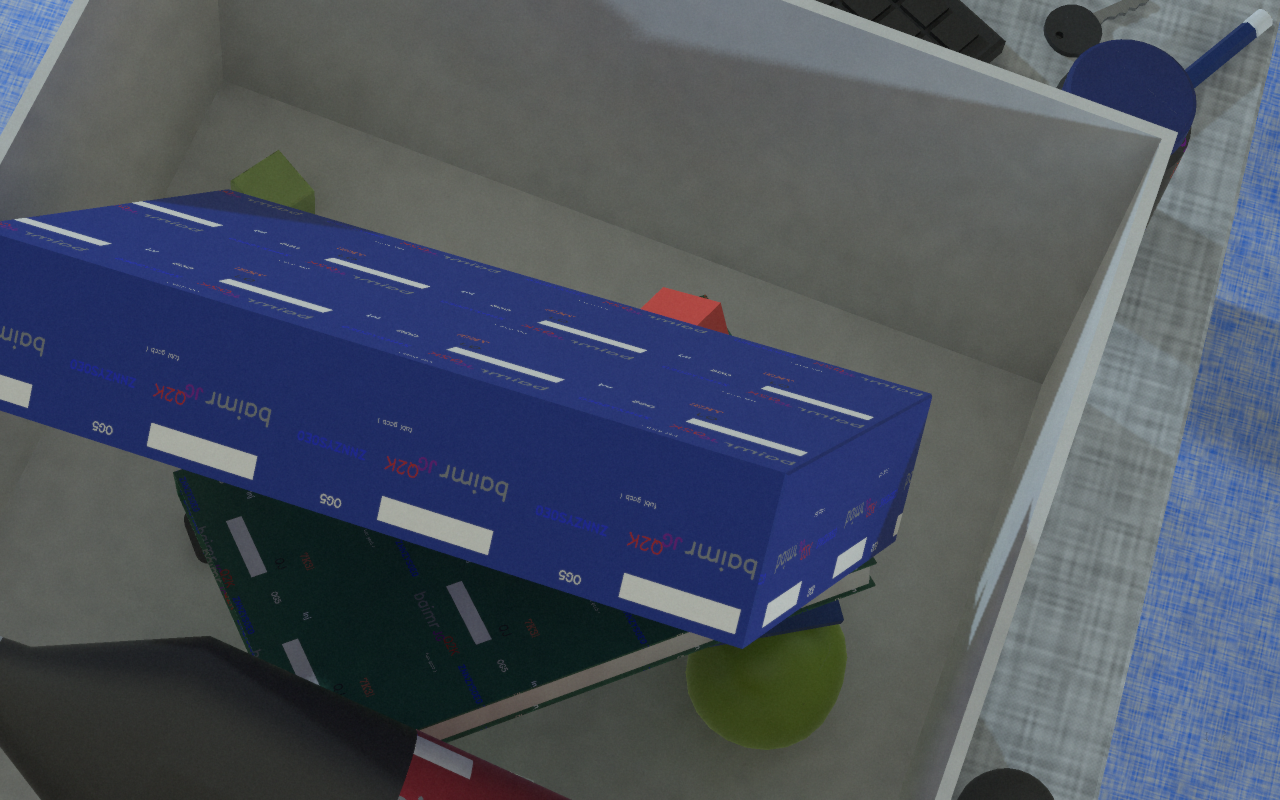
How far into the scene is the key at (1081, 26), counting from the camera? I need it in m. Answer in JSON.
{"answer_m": 1.42}

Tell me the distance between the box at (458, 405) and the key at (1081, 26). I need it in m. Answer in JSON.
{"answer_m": 0.56}

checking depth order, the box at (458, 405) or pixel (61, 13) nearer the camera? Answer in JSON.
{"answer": "box at (458, 405)"}

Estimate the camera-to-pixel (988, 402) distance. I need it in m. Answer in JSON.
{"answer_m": 1.34}

